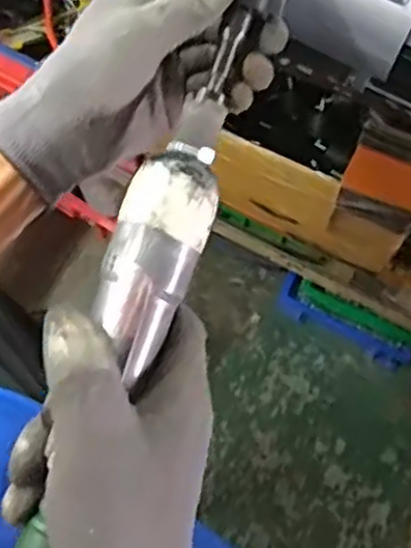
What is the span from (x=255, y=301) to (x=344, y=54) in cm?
80.3

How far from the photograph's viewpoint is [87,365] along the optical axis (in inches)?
11.80

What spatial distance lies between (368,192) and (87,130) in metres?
0.323

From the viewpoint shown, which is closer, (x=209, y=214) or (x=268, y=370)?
(x=209, y=214)

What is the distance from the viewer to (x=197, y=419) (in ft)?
1.072

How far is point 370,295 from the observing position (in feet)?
2.789

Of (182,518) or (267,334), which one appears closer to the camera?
(182,518)

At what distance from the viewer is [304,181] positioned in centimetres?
64.6

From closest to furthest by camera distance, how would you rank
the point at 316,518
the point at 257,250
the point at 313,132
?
the point at 313,132, the point at 257,250, the point at 316,518

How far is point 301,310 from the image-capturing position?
1145 millimetres

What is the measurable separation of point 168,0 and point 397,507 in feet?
3.172

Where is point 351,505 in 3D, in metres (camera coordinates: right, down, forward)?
(0.203, 0.316, 1.139)

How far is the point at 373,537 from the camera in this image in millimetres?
1131

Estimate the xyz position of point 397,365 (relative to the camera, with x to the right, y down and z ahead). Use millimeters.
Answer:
(281, 127, 1158)

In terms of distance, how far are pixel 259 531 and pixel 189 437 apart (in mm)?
859

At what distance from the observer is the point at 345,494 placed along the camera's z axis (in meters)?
1.142

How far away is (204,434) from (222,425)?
0.854 meters

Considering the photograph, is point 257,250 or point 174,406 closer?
point 174,406

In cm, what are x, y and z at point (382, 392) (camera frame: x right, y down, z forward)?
(26.0, 16.7, 116.5)

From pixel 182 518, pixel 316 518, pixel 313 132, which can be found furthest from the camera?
pixel 316 518

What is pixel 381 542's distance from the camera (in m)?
1.129

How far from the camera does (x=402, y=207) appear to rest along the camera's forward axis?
607mm

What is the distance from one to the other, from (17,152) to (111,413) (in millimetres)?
128
